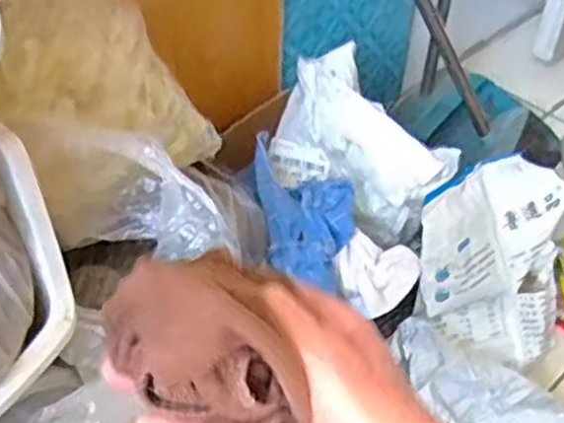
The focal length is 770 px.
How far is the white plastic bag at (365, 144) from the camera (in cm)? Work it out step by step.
Endpoints: (297, 62), (457, 167)
Physical size ≈ 21.7 cm
Apparent size = √((457 - 297)² + (167 - 62)²) = 191 px
Distance from the camera = focal length · physical size / apparent size = 770 · 21.7 / 191 = 87.5 cm
